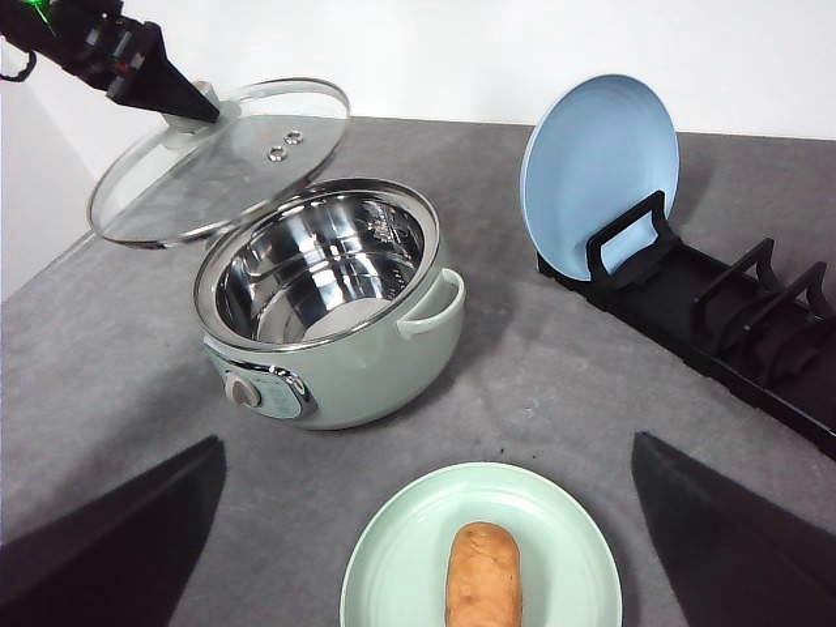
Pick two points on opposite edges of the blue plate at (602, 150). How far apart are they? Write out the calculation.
True span ≈ 18.8 cm
Edge pixels: (528, 228), (666, 112)
Apparent span = √((666 - 528)² + (228 - 112)²) = 180 px
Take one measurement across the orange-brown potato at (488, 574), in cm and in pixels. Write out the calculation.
True span ≈ 4.9 cm
Edge pixels: (447, 574), (519, 574)
Apparent span = 519 - 447 = 72 px
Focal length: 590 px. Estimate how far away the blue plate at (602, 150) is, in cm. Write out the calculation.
Distance from the camera = focal length × true span / apparent span = 590 × 18.8 / 180 = 61.6 cm
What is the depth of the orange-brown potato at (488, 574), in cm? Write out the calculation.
Distance from the camera = focal length × true span / apparent span = 590 × 4.9 / 72 = 40.2 cm
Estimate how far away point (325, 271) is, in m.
0.654
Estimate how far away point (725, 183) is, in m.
0.701
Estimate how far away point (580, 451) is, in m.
0.506
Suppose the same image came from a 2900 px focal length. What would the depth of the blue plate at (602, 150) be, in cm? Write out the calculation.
Distance from the camera = focal length × true span / apparent span = 2900 × 18.8 / 180 = 302.9 cm
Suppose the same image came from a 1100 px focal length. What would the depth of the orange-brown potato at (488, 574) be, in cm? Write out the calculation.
Distance from the camera = focal length × true span / apparent span = 1100 × 4.9 / 72 = 74.9 cm
